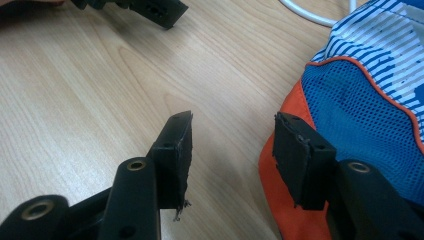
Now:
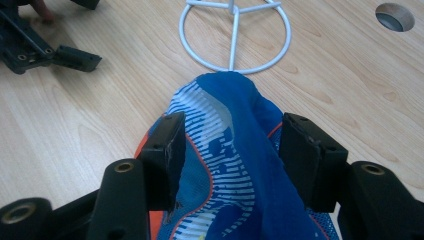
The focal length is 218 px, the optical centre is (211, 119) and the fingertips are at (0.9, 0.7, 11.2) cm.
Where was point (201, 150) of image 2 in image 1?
[401, 102]
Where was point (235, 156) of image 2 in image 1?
out of view
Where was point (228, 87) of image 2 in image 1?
out of view
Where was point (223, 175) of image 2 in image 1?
out of view
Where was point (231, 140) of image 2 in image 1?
out of view
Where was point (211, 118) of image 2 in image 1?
[403, 56]
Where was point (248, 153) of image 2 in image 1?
out of view
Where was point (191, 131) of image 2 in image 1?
[378, 76]
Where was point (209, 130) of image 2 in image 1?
[405, 73]
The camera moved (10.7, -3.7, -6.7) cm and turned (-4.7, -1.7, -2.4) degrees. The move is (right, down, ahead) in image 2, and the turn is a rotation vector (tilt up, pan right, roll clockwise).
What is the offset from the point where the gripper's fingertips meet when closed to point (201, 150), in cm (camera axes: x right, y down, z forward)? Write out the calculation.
Match in image 1: (401, 102)
Lens distortion: small
Corrected for the turn = (401, 102) rotated by (4.7, 1.7, 2.4) degrees = (415, 92)
Parallax in x = 415 - 201 = 214 px
Pixels from centre = 415 - 211 = 204 px
Depth = (focal length * move right - pixels from centre * move ahead) / parallax = (218 * 10.7 - 204 * (-6.7)) / 214 = (2332.6 - (-1366.8)) / 214 = 3699.4 / 214 = 17.3 cm
Right of the camera = (x - centre x) * depth / focal length = (201 - 211) * 17.3 / 218 = -0.8 cm
Down from the camera = (y - centre y) * depth / focal length = (150 - 119) * 17.3 / 218 = 2.5 cm
Offset = (right, down, depth) - fingertips = (-0.8, 2.5, 17.3) - (0.9, 0.7, 11.2) = (-1.7, 1.8, 6.1) cm
Would the fingertips close on that exact spot? no
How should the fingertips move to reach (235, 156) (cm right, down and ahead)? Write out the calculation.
Match in image 1: out of view, so can't triangulate
Estimated depth ≈ 16.3 cm
Right of the camera = (x - centre x) * depth / focal length = (235 - 211) * 16.3 / 218 = 1.8 cm
Down from the camera = (y - centre y) * depth / focal length = (156 - 119) * 16.3 / 218 = 2.8 cm
Offset = (right, down, depth) - fingertips = (1.8, 2.8, 16.3) - (0.9, 0.7, 11.2) = (0.9, 2.1, 5.1) cm
Would the fingertips close on that exact spot? no
